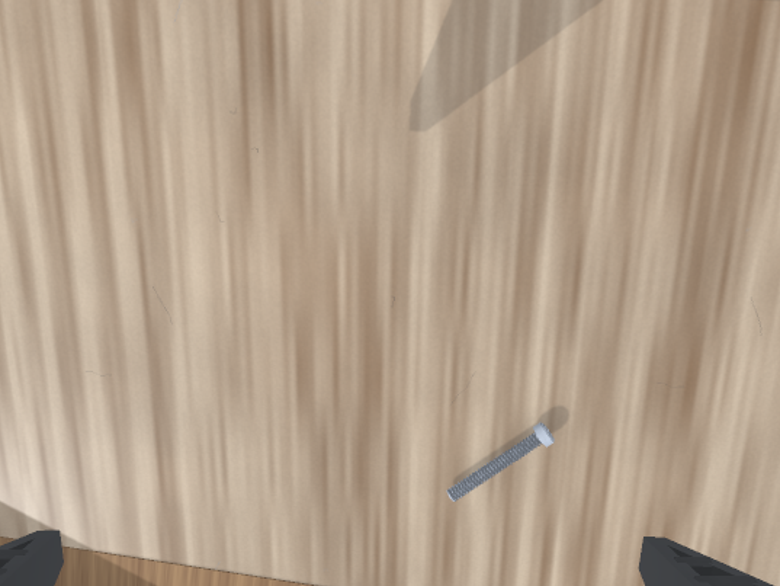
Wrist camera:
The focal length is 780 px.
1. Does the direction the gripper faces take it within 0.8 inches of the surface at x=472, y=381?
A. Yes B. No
B
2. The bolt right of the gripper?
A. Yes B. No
A
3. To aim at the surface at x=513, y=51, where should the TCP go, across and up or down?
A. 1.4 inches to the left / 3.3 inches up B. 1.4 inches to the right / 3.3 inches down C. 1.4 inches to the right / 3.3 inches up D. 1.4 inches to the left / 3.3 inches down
C
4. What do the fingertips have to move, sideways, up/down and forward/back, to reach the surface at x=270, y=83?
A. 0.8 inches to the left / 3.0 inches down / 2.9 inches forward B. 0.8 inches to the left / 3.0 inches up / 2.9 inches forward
B
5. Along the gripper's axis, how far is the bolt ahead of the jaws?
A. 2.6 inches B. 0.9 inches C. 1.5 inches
A
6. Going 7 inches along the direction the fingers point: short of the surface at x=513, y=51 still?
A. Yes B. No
B
